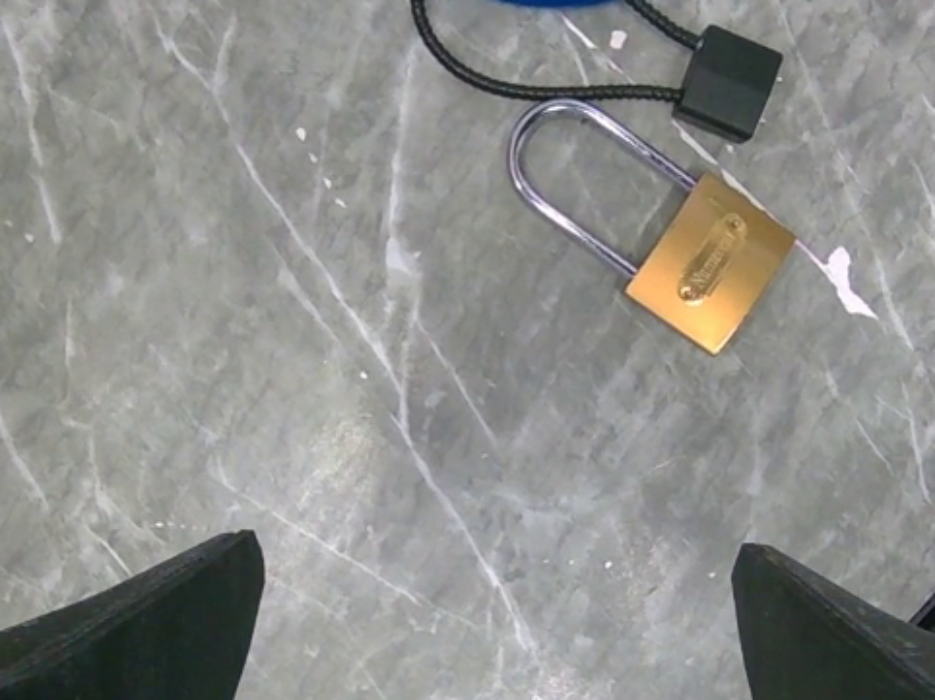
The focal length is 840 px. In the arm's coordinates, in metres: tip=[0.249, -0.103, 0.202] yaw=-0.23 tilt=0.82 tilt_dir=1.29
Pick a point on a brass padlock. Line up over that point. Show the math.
Brass padlock: at (710, 264)
Spot straight below the gripper: (486, 467)
Gap right in the image ≈ 0.085 m
Gap up in the image ≈ 0.080 m
Image right, in the arm's axes = (cos(yaw), sin(yaw)) = (cos(-0.23), sin(-0.23)) = (0.974, -0.228)
Image up, in the arm's axes = (-sin(yaw), cos(yaw)) = (0.228, 0.974)
Move = gap right · image right + gap up · image up = 0.085 · (0.974, -0.228) + 0.080 · (0.228, 0.974) = (0.101, 0.059) m
Target = tip + move = (0.249, -0.103) + (0.101, 0.059) = (0.350, -0.044) m
Length of the move = √(0.101² + 0.059²) = 0.117 m
Lined up already (within 0.02 m)? 0.117 ≥ 0.02, so no
